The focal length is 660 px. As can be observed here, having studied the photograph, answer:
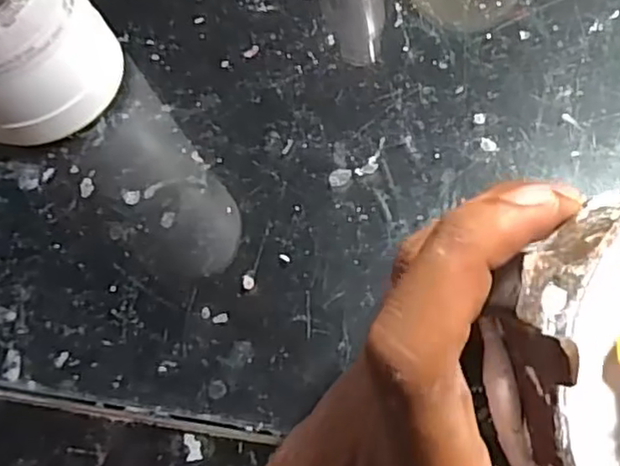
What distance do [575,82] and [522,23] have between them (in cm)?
3.9

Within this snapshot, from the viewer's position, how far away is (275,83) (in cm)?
29.2

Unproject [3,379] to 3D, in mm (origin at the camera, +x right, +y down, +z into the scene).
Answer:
(-104, 51, 264)

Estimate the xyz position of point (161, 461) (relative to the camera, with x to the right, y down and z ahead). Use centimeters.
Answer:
(-4.7, 7.7, 24.3)

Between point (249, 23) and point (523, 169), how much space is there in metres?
0.141

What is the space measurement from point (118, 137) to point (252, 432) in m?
0.136

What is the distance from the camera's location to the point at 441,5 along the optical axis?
293 mm

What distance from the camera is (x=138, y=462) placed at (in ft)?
0.801

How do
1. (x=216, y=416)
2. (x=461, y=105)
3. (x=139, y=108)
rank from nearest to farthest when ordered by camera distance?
(x=216, y=416)
(x=461, y=105)
(x=139, y=108)

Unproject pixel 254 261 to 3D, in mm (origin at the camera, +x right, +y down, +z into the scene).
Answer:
(-19, 10, 262)

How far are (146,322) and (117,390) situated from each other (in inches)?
0.99

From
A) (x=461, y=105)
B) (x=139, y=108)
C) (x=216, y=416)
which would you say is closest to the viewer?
(x=216, y=416)

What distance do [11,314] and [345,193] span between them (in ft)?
0.426

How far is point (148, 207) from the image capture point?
0.919ft

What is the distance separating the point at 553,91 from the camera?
0.868 ft

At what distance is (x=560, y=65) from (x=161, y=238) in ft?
0.588

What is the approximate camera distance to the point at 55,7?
253 mm

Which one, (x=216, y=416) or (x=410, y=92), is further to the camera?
(x=410, y=92)

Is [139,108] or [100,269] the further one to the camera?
[139,108]

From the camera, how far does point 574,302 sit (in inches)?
5.80

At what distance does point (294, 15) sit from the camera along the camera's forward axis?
0.998ft

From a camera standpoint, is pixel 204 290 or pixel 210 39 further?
pixel 210 39

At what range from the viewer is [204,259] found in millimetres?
266
